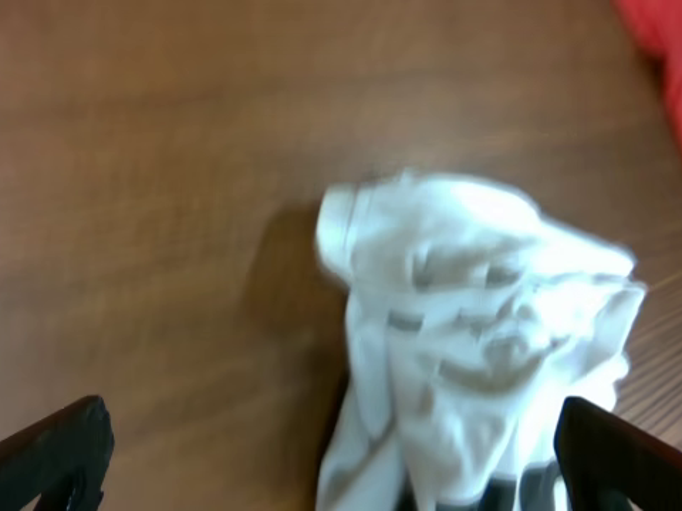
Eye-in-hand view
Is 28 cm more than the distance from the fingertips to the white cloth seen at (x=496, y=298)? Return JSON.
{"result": true}
